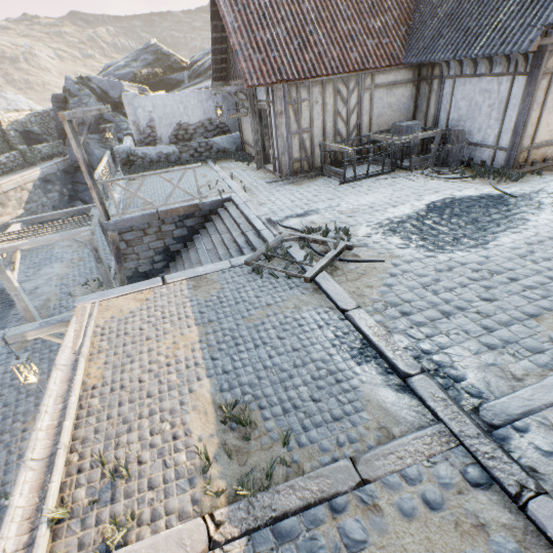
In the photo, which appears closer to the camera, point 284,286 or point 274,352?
point 274,352

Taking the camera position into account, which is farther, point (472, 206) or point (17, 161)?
point (17, 161)

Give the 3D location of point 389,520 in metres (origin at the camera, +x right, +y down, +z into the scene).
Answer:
(0.94, 2.03, 2.68)

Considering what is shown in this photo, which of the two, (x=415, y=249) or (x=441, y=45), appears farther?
(x=441, y=45)

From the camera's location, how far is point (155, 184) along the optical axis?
44.0ft

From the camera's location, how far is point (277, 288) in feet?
19.4

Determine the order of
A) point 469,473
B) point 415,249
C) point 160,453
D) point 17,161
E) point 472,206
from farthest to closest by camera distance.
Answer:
point 17,161 → point 472,206 → point 415,249 → point 160,453 → point 469,473

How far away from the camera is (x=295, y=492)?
291 cm

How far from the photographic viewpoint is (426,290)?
538 centimetres

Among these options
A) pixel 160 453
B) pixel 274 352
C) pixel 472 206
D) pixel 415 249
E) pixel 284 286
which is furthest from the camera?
pixel 472 206

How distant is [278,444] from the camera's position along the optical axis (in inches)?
132

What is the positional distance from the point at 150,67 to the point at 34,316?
24936mm

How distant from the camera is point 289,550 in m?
2.56

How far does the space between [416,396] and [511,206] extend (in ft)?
20.9

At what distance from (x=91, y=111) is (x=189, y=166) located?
2.89 metres

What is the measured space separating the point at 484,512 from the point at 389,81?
12.4 metres

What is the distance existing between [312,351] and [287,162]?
28.4 feet

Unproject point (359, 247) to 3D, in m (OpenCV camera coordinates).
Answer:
(1.71, -0.57, 6.87)

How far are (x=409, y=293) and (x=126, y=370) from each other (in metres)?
4.45

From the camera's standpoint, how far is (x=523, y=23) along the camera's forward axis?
26.4 ft

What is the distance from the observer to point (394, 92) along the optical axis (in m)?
11.7

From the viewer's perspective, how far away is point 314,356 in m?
4.40

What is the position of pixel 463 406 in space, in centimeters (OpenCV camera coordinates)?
(199, 140, 353)
